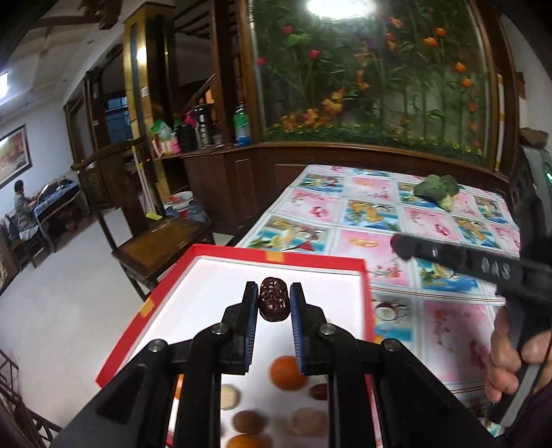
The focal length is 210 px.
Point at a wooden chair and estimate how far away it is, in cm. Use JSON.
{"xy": [162, 242], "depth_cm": 91.0}
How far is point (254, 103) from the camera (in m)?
1.29
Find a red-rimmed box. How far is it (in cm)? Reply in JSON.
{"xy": [310, 260], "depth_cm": 28.5}
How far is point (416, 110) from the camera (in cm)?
98.6
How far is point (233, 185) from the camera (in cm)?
155.0
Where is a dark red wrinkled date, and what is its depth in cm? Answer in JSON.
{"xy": [274, 299], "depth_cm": 11.1}
